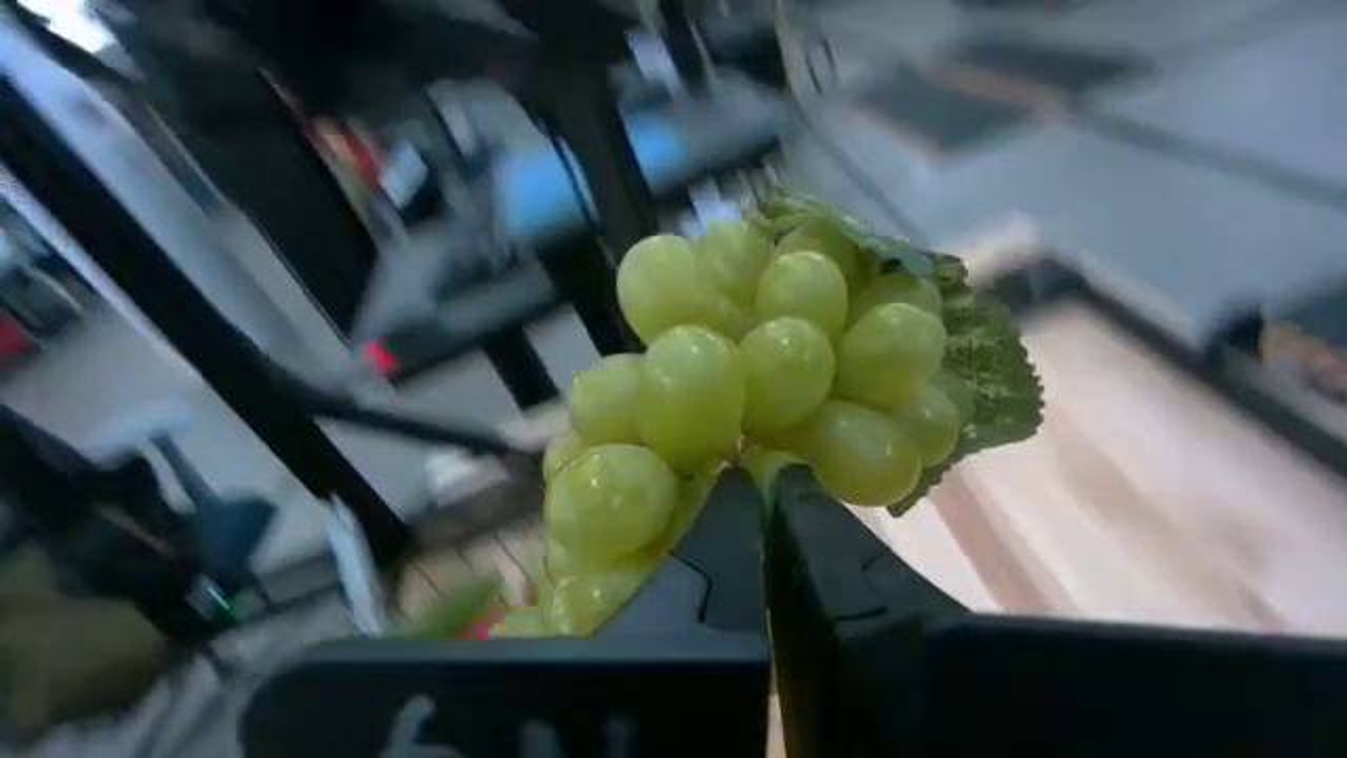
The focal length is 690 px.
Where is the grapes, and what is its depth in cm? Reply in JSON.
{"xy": [758, 401], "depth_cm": 11.5}
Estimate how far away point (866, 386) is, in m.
0.122
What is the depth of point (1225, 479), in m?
0.444
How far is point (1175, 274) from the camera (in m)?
1.892
